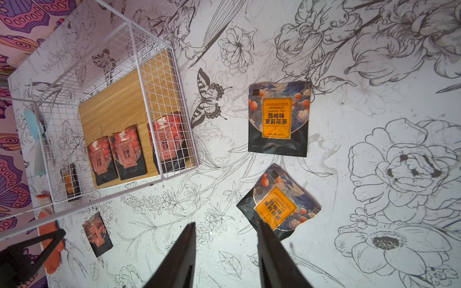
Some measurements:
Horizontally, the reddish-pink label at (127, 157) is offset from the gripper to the left.
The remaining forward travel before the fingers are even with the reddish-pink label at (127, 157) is 21 cm.
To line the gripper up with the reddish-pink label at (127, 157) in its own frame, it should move 20 cm to the left and 8 cm down.
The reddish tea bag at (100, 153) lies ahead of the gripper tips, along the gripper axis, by 24 cm.
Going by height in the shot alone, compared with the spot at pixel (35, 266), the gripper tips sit higher.
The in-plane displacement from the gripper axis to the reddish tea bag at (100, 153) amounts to 28 cm to the left and 9 cm down.
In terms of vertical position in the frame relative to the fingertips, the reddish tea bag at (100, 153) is further up.
